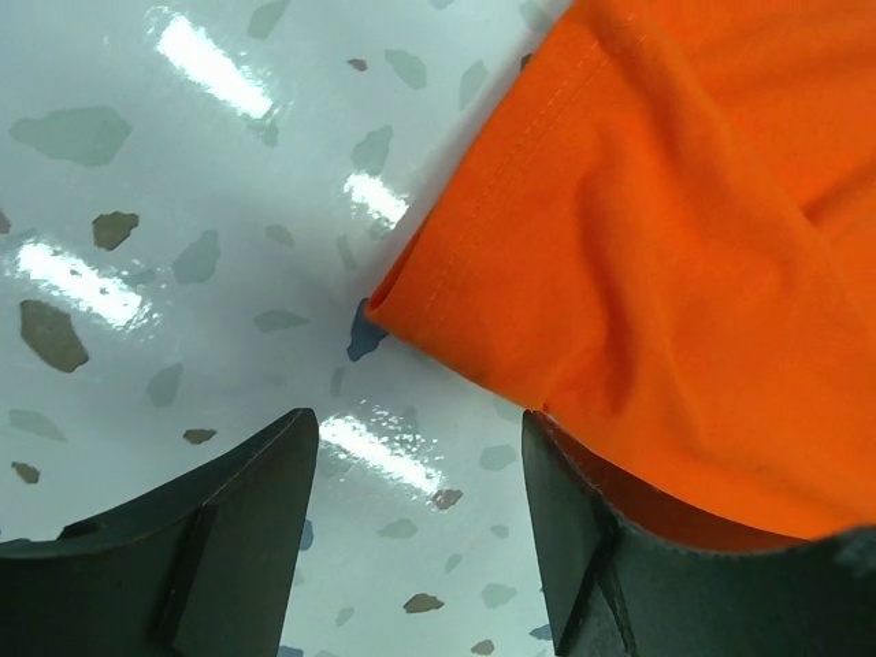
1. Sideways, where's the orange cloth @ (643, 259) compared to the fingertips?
7.6 centimeters right or so.
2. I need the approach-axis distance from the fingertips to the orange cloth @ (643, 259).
Looks like 5.8 centimeters.
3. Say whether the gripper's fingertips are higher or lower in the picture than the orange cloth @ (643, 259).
The gripper's fingertips are lower in the picture.
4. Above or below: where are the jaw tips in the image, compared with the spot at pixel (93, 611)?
The jaw tips appear above the spot at pixel (93, 611) in the image.
